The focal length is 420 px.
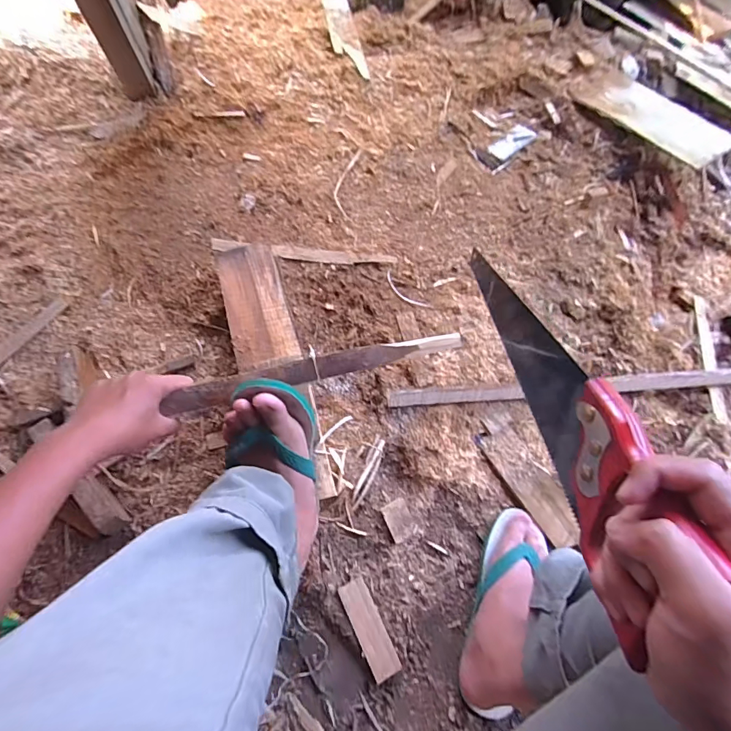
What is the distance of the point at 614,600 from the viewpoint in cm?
23.4

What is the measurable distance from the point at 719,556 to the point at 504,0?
3.604ft

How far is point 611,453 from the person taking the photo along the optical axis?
0.855 feet

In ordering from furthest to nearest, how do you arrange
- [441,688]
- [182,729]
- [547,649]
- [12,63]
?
1. [12,63]
2. [441,688]
3. [547,649]
4. [182,729]

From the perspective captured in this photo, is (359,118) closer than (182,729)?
No

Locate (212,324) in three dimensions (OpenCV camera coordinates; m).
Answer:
(-0.252, -0.067, 0.691)

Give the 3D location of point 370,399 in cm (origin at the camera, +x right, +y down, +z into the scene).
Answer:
(0.8, 5.4, 66.0)

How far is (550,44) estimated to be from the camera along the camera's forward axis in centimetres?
85.1

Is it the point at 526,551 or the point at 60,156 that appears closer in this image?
the point at 526,551

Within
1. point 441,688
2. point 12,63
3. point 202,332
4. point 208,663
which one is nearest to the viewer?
point 208,663

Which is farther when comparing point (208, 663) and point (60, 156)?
point (60, 156)

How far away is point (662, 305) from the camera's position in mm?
749

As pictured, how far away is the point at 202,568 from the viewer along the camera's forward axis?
283 millimetres

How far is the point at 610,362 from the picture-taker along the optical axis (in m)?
0.69

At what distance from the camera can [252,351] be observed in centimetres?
62.4

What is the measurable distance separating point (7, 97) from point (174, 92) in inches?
12.32

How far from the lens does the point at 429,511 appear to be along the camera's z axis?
63.7 cm

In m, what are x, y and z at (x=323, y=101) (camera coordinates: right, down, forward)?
(-0.080, -0.505, 0.799)

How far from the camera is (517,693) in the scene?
18.49 inches

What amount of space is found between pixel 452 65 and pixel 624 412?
857 millimetres

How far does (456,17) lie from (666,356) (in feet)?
2.70

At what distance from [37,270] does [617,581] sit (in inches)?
35.19

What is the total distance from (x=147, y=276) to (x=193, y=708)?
0.68 metres
